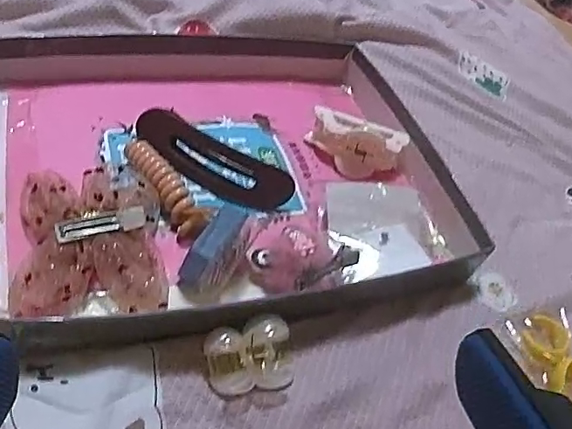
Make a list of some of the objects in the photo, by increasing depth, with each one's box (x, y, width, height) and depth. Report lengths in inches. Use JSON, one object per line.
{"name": "pink hair clip", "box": [9, 168, 160, 149], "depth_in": 10.7}
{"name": "pink hair clip", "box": [244, 217, 115, 78], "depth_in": 11.4}
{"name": "dark brown hair clip", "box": [134, 109, 162, 103], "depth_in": 13.5}
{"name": "pink hair clip", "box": [307, 106, 103, 74], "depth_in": 14.8}

